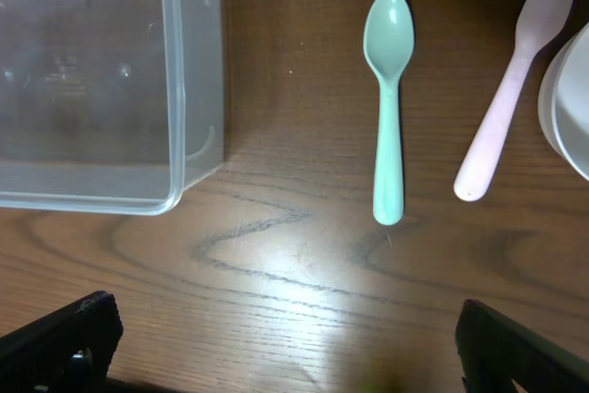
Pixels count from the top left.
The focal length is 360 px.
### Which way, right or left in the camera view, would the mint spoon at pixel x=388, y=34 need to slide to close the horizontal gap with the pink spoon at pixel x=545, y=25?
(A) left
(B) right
B

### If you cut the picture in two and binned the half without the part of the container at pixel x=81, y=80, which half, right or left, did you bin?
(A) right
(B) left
A

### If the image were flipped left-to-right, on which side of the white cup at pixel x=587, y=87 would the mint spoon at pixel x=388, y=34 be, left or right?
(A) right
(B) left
A

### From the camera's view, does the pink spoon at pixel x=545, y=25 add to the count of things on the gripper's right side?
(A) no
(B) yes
B

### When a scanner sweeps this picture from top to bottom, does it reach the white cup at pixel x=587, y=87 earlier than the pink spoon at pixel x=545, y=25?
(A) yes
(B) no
B

